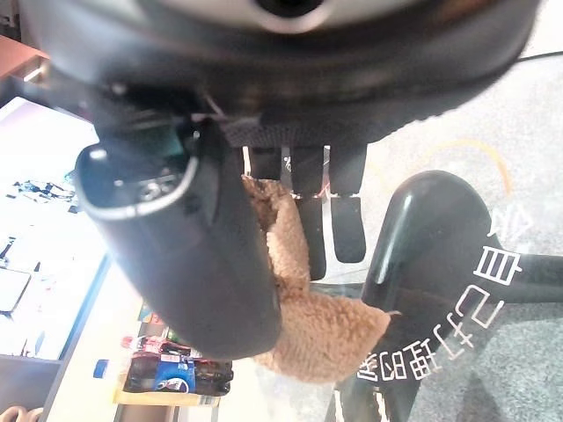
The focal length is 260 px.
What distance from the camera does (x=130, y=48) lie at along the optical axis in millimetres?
43

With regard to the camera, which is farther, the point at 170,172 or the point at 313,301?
the point at 313,301

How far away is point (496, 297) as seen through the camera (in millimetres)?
172

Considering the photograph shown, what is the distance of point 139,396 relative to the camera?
1.481ft

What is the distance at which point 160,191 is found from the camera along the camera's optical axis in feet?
0.17

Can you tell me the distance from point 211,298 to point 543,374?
0.632 ft

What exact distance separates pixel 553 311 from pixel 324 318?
150mm

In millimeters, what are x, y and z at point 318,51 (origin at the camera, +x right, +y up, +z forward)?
(6, 29, 45)

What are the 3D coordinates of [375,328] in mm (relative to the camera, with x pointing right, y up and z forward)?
(36, -42, 102)

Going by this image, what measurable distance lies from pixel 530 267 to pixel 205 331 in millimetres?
195

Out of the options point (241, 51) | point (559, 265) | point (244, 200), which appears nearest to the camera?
point (241, 51)

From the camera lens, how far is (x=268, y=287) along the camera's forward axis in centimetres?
8.1

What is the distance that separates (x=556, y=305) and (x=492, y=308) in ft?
0.10

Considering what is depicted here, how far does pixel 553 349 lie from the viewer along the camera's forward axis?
0.14 meters

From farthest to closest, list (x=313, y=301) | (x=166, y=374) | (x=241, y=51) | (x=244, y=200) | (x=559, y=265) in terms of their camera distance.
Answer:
(x=166, y=374)
(x=559, y=265)
(x=313, y=301)
(x=244, y=200)
(x=241, y=51)

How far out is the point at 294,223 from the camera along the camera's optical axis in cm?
10.3

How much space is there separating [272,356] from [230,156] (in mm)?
71

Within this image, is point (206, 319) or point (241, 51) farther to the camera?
point (206, 319)

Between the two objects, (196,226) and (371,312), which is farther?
(371,312)

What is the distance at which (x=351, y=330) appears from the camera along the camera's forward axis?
0.323 ft

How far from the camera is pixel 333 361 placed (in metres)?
0.10

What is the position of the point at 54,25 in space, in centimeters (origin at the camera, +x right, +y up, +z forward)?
(-3.6, 3.1, 4.1)

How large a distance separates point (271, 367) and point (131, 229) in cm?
7.1
